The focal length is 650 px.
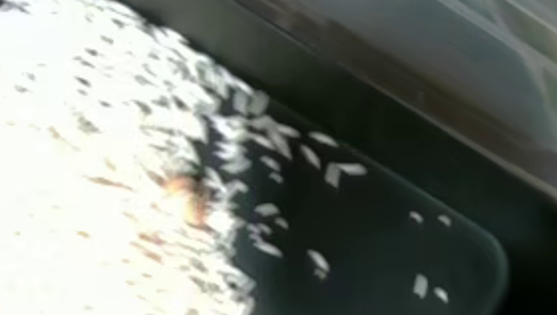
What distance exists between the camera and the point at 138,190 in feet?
0.621

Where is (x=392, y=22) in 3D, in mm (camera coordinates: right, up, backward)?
(31, 36, -176)

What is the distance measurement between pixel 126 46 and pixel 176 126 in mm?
25

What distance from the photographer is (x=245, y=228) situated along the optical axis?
19.1 centimetres

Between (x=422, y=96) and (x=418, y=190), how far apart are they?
28 mm

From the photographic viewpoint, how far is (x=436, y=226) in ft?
0.636

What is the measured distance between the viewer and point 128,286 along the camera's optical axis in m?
0.188

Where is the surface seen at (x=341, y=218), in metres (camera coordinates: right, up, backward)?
(0.019, -0.018, -0.193)

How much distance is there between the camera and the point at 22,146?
0.619 ft

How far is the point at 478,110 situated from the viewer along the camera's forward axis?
0.616ft

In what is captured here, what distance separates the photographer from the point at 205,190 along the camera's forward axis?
191mm

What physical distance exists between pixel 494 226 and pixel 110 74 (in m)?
0.119

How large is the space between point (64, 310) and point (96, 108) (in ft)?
0.184

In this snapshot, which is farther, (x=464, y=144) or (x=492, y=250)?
(x=492, y=250)

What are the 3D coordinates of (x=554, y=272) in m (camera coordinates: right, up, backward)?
(0.080, -0.033, -0.176)

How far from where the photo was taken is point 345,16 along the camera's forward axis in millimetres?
182

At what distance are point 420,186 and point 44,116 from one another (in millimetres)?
107

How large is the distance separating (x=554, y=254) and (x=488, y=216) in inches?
0.90

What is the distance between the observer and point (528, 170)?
18.9 centimetres

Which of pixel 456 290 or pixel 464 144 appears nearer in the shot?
pixel 464 144

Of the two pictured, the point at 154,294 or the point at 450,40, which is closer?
the point at 450,40
